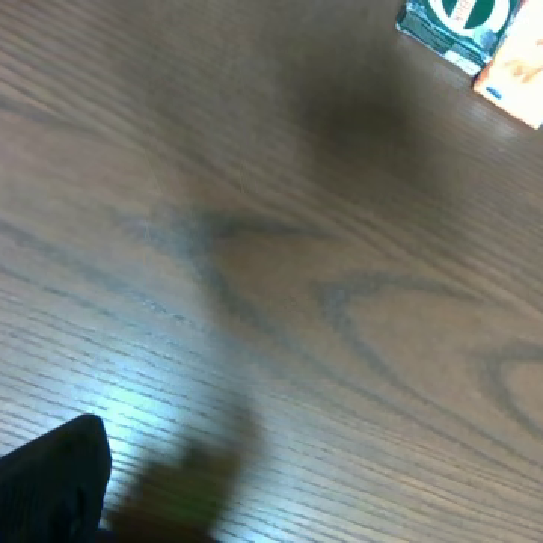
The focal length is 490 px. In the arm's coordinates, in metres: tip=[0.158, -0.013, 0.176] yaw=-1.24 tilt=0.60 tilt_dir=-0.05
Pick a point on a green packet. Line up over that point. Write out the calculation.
Green packet: pixel (459, 27)
Spot straight below the gripper: (254, 362)
Offset right in the image ≈ 0.112 m
Offset up in the image ≈ 0.198 m
Image right, in the arm's axes = (cos(yaw), sin(yaw)) = (cos(-1.24), sin(-1.24)) = (0.325, -0.946)
Image up, in the arm's axes = (-sin(yaw), cos(yaw)) = (0.946, 0.325)
Move = offset right * image right + offset up * image up = 0.112 * (0.325, -0.946) + 0.198 * (0.946, 0.325) = (0.224, -0.042) m
New position = tip + move = (0.158, -0.013) + (0.224, -0.042) = (0.382, -0.055) m
Length of the move = sqrt(0.224^2 + (-0.042)^2) = 0.228 m
Lined up before the move (within 0.02 m)? 0.228 >= 0.02, so no
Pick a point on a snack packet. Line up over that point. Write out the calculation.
Snack packet: pixel (525, 80)
Spot straight below the gripper: (254, 362)
Offset right in the image ≈ 0.156 m
Offset up in the image ≈ 0.171 m
Image right, in the arm's axes = (cos(yaw), sin(yaw)) = (cos(-1.24), sin(-1.24)) = (0.325, -0.946)
Image up, in the arm's axes = (-sin(yaw), cos(yaw)) = (0.946, 0.325)
Move = offset right * image right + offset up * image up = 0.156 * (0.325, -0.946) + 0.171 * (0.946, 0.325) = (0.212, -0.092) m
New position = tip + move = (0.158, -0.013) + (0.212, -0.092) = (0.370, -0.105) m
Length of the move = sqrt(0.212^2 + (-0.092)^2) = 0.231 m
Lined up before the move (within 0.02 m)? 0.231 >= 0.02, so no
